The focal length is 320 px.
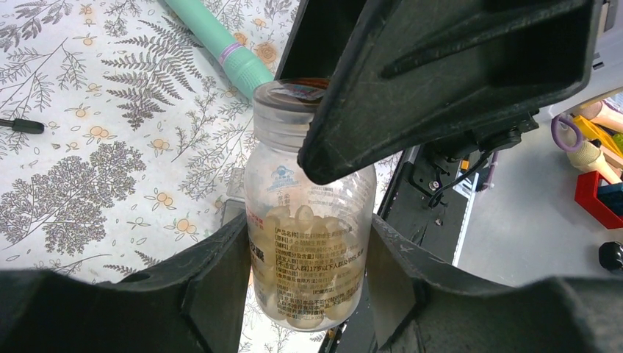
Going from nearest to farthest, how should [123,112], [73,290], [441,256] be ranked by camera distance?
[73,290]
[123,112]
[441,256]

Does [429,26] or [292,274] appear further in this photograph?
[292,274]

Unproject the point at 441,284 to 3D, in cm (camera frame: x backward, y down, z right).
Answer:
(-6.7, 2.2, 2.7)

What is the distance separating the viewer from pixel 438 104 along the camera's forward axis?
90 mm

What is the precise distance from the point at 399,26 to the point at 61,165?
0.353m

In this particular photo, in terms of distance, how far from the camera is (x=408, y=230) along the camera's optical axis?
0.434 meters

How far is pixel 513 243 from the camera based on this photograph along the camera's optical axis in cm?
50.2

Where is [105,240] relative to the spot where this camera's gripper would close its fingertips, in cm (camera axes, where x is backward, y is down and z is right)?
(-15.2, 3.9, -19.8)

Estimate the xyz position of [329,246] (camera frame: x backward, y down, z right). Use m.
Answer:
(-0.107, 0.023, 0.006)

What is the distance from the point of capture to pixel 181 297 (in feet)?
0.216

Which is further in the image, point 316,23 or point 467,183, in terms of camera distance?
point 467,183

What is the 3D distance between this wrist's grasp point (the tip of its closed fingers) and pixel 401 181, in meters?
0.327

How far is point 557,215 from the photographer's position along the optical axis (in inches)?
22.21

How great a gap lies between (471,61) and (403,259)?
0.058 metres

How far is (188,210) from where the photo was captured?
0.337m

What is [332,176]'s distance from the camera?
91 millimetres

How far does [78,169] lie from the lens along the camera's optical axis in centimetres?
31.0

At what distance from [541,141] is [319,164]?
0.691 m

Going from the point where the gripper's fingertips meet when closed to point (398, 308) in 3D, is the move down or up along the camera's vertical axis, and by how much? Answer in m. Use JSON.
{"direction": "down", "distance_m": 0.017}

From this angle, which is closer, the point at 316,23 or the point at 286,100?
the point at 286,100

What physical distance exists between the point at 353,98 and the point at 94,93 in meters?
0.362

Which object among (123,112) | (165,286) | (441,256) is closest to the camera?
(165,286)

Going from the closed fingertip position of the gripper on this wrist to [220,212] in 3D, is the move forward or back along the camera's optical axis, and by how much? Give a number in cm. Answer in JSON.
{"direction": "forward", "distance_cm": 20.0}

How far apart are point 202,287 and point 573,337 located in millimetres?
71

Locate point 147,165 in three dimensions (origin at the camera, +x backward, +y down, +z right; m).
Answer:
(-0.335, -0.015, -0.177)

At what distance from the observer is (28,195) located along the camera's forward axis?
28.9 centimetres

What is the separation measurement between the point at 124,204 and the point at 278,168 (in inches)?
11.09
